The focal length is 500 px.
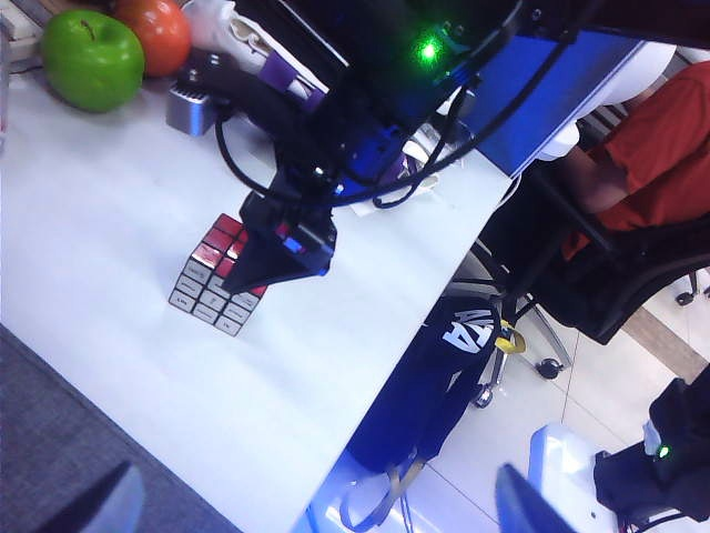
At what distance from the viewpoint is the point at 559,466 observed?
1.602 feet

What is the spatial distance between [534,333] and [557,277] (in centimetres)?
62.2

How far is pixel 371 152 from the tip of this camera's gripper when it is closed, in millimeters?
232

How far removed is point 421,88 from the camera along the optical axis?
0.899ft

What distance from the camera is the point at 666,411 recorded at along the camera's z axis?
43.1cm

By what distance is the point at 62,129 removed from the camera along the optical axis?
430mm

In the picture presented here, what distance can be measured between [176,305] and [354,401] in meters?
0.160

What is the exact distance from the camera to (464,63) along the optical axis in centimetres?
26.5

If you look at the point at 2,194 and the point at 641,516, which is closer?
the point at 2,194

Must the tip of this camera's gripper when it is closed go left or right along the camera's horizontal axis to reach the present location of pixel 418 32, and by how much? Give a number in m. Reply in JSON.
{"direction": "right", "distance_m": 0.037}

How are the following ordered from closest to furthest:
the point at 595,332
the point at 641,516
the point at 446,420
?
the point at 641,516, the point at 446,420, the point at 595,332

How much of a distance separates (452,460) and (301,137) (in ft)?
4.126

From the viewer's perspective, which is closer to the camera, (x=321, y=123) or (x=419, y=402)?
(x=321, y=123)

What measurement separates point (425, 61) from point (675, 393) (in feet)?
1.177

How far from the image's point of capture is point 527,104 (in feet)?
2.425

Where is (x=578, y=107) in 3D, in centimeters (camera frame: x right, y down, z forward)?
(30.1, -22.6, 71.2)

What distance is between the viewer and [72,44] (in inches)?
16.01

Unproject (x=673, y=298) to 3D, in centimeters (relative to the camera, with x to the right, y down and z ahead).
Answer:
(164.2, 16.0, 268.7)

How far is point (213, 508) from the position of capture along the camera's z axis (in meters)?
0.298

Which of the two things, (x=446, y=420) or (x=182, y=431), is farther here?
(x=446, y=420)

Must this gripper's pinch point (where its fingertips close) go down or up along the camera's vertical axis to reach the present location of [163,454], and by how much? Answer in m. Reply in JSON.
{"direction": "down", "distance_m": 0.080}

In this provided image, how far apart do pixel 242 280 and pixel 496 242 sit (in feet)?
3.831

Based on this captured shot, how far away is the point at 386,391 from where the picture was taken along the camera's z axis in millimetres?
1121

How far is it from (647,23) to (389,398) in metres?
0.980

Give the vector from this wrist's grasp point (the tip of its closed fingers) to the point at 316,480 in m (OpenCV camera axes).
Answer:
(-0.025, 0.113, 0.265)

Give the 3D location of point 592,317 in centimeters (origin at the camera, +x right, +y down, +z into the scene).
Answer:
(58.7, 12.6, 129.9)

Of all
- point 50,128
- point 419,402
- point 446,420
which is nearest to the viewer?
point 50,128
